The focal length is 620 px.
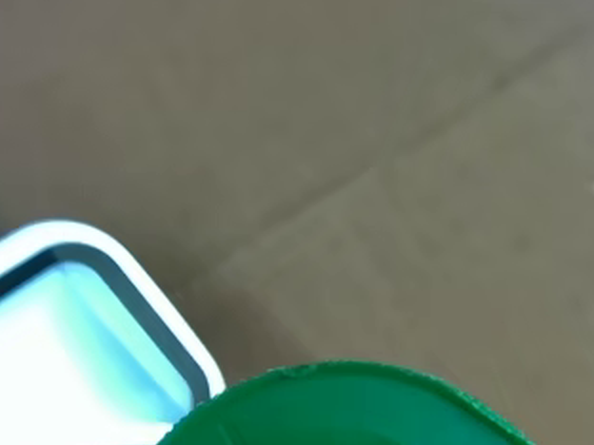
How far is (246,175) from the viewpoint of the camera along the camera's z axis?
22.9cm

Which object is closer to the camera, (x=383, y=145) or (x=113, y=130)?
(x=383, y=145)

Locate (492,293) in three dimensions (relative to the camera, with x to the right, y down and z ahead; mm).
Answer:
(68, 25, 207)

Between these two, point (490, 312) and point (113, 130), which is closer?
point (490, 312)

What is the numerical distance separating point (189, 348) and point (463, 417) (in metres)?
0.13

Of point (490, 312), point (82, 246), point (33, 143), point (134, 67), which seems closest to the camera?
point (82, 246)

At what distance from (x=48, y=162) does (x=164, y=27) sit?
8.0cm

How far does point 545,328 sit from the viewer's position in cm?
20.4

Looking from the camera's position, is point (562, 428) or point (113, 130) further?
point (113, 130)

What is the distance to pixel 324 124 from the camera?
21.0cm

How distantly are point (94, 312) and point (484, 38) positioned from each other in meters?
0.14

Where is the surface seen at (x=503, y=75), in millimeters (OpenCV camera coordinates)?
(62, -44, 181)

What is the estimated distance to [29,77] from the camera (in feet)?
0.82

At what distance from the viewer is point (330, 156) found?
21.3 centimetres

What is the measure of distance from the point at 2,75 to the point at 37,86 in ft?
0.05

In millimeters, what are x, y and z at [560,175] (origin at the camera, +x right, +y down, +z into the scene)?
(82, -15, 184)

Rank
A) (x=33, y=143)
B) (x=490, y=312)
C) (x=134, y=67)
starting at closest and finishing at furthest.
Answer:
(x=490, y=312), (x=134, y=67), (x=33, y=143)

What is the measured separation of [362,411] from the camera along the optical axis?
0.236 feet

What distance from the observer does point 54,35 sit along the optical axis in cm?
23.9

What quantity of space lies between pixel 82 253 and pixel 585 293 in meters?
0.16

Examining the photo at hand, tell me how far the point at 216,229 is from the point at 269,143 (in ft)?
0.14

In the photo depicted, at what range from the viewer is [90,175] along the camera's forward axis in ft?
0.84

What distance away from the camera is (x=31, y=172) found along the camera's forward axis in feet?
0.87
